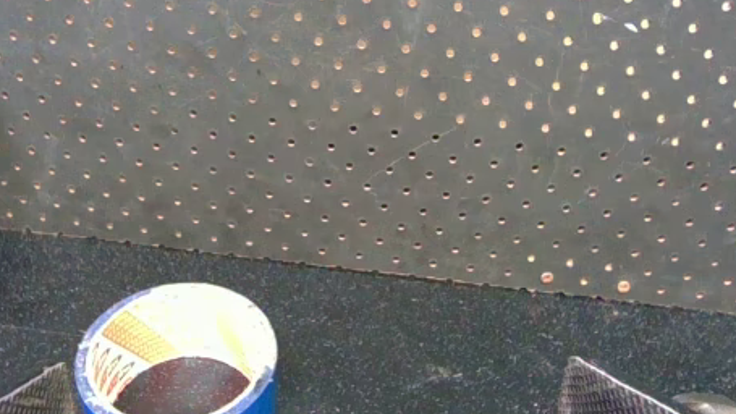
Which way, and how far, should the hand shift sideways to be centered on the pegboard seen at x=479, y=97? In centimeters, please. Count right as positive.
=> 9.2
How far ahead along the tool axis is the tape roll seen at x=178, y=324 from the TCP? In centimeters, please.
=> 14.5
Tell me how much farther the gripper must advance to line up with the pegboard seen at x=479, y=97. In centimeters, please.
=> 23.8
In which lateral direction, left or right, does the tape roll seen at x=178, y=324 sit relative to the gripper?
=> left
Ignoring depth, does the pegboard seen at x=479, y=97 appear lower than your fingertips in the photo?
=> no
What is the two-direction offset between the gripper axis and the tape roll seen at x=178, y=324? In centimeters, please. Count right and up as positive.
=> -7.7, -11.6
